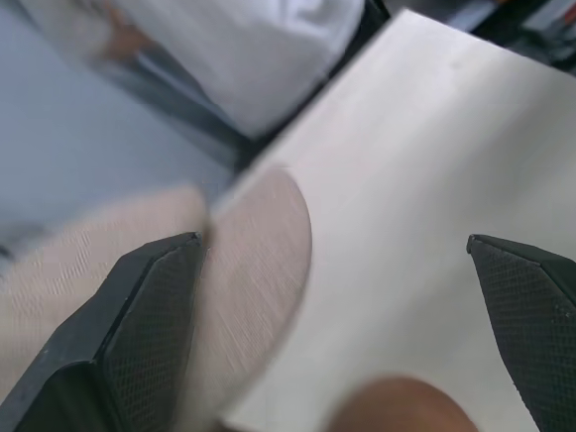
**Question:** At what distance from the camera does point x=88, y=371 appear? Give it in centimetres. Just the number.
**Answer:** 5.6

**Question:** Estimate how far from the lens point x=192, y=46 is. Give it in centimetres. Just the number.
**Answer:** 70.8

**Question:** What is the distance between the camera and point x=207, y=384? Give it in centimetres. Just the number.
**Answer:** 9.3

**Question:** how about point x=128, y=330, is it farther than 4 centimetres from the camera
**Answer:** Yes.

